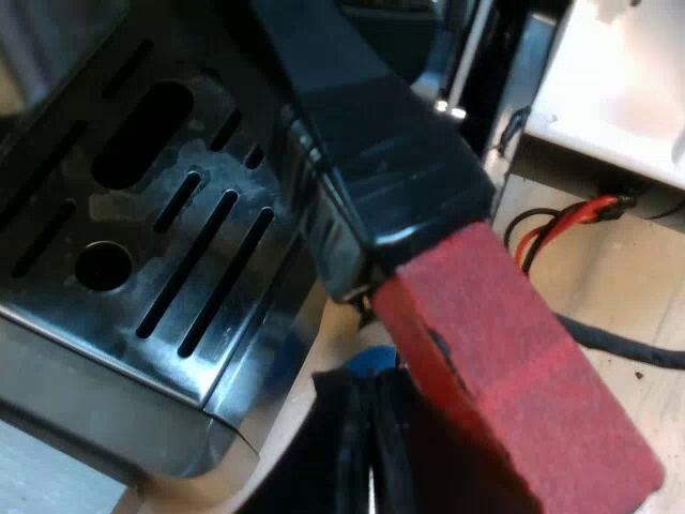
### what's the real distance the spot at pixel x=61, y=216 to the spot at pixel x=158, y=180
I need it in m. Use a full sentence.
distance from the spot at pixel x=61, y=216 to the spot at pixel x=158, y=180 is roughly 0.036 m

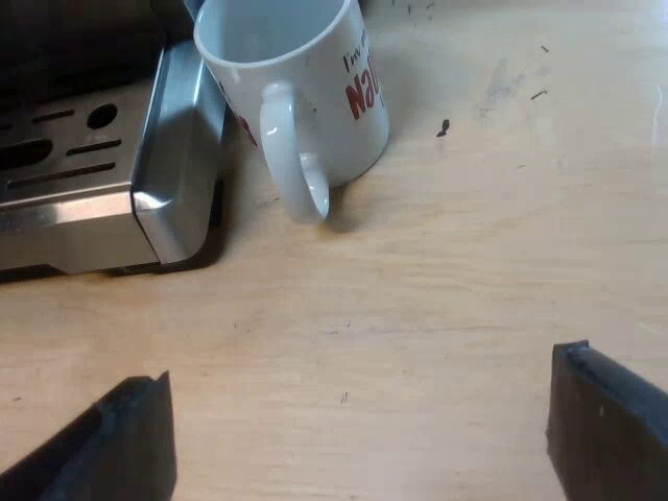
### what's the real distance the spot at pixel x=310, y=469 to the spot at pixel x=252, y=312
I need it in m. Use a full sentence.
distance from the spot at pixel x=310, y=469 to the spot at pixel x=252, y=312 is roughly 0.090 m

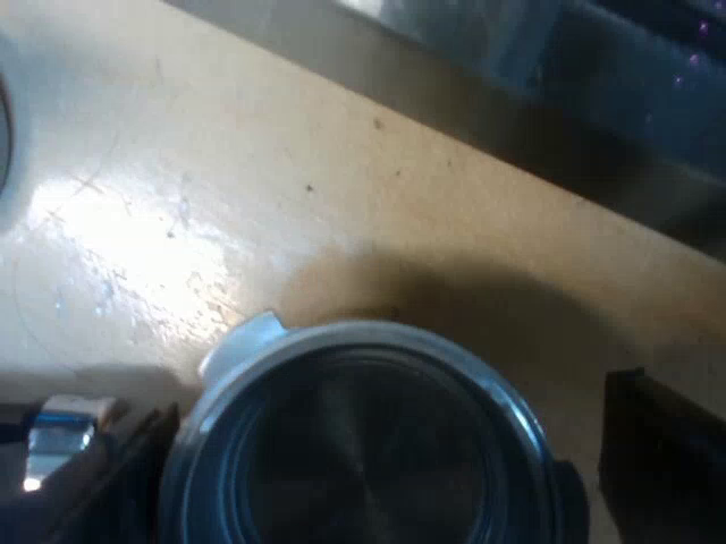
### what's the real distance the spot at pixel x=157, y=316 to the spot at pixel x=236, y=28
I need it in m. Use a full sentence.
distance from the spot at pixel x=157, y=316 to the spot at pixel x=236, y=28 is roughly 0.059 m

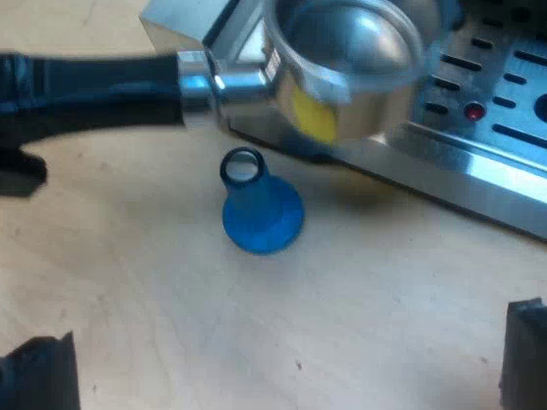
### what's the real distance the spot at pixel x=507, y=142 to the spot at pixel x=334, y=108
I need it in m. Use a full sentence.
distance from the spot at pixel x=507, y=142 to the spot at pixel x=334, y=108 is roughly 0.155 m

